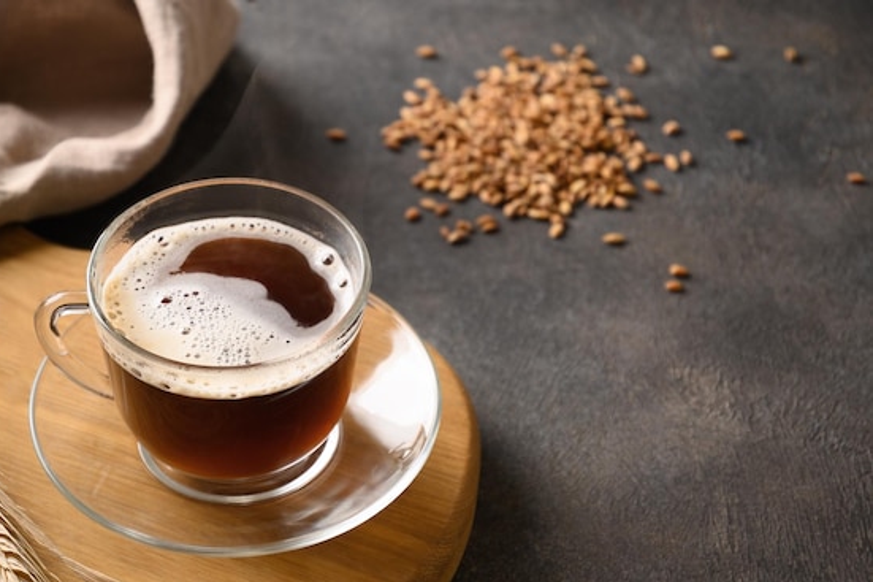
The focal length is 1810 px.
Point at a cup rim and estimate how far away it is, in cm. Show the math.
Location: (232, 368)
Edges: (86, 276), (371, 276)
Apparent span = 371 - 86 = 285 px
Real span ~ 8.6 cm
Depth = focal length * real span / apparent span = 1810 * 8.6 / 285 = 54.6 cm
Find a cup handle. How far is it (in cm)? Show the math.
Location: (59, 349)
Edges: (48, 297), (103, 397)
Apparent span = sqrt((103 - 48)**2 + (397 - 297)**2) = 114 px
Real span ~ 3.8 cm
Depth = focal length * real span / apparent span = 1810 * 3.8 / 114 = 60.3 cm
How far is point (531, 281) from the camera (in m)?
0.739
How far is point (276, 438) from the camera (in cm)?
55.5
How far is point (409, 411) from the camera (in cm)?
60.3
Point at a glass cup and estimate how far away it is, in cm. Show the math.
Location: (222, 332)
Edges: (209, 179), (238, 500)
Apparent span = sqrt((238 - 209)**2 + (500 - 179)**2) = 322 px
Real span ~ 10.0 cm
Depth = focal length * real span / apparent span = 1810 * 10.0 / 322 = 56.2 cm
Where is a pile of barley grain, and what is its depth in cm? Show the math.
Location: (528, 138)
Edges: (382, 132), (661, 157)
Apparent span = sqrt((661 - 382)**2 + (157 - 132)**2) = 280 px
Real span ~ 12.6 cm
Depth = focal length * real span / apparent span = 1810 * 12.6 / 280 = 81.5 cm
